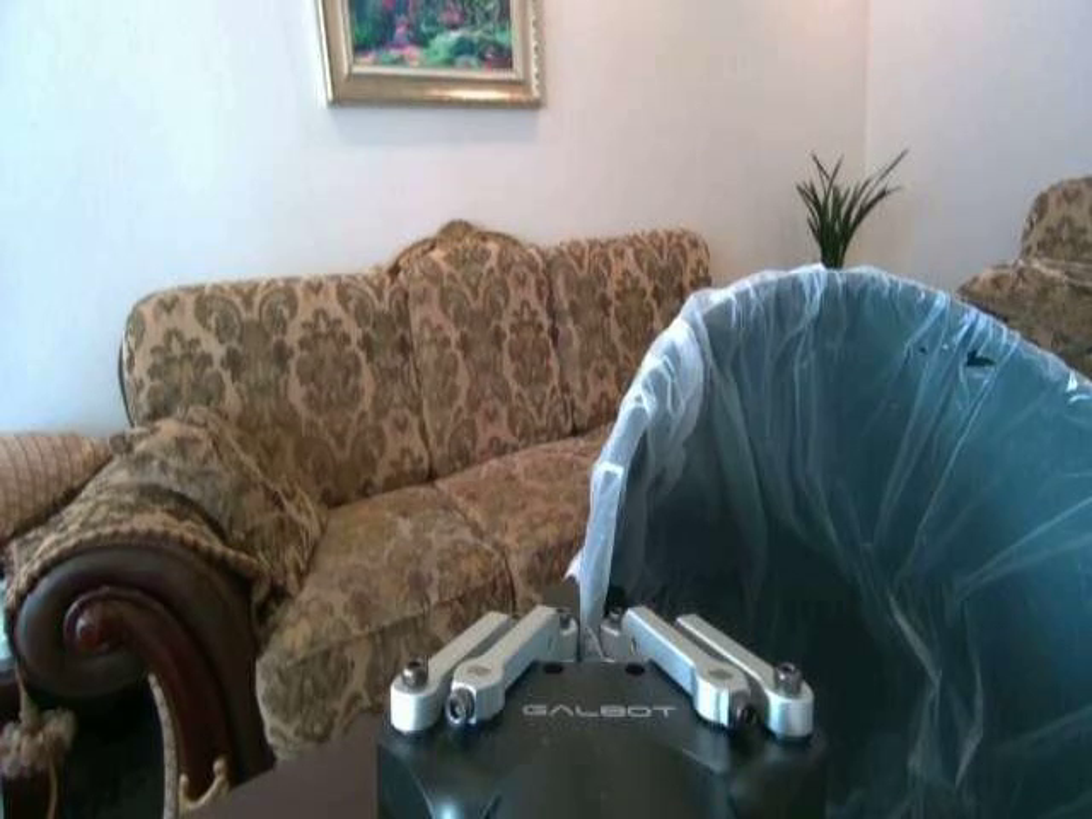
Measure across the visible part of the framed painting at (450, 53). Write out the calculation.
True span ≈ 81.2 cm
Opposite edges: (323, 53), (540, 53)
Apparent span = 540 - 323 = 217 px
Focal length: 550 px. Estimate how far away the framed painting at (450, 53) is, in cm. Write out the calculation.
Depth = focal length * true span / apparent span = 550 * 81.2 / 217 = 205.8 cm
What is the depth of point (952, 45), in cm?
283.3
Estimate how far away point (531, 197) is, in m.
2.274
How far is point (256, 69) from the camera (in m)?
1.762
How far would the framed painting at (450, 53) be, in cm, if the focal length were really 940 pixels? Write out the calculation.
Depth = focal length * true span / apparent span = 940 * 81.2 / 217 = 351.7 cm
